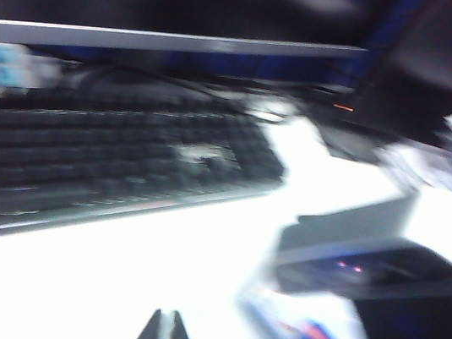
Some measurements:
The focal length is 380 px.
Q: Is the keyboard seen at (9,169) left or right of the robot hand?
A: Left.
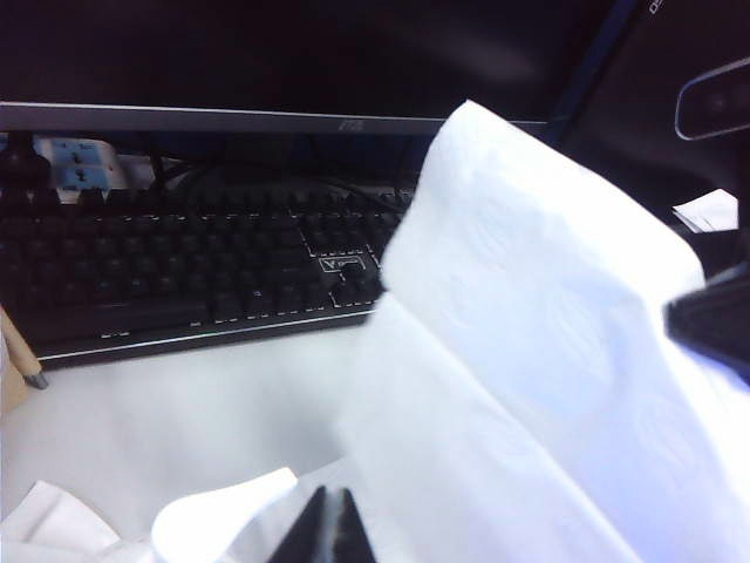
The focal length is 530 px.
Q: Is the keyboard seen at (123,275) left or right of the robot hand?
A: Left.
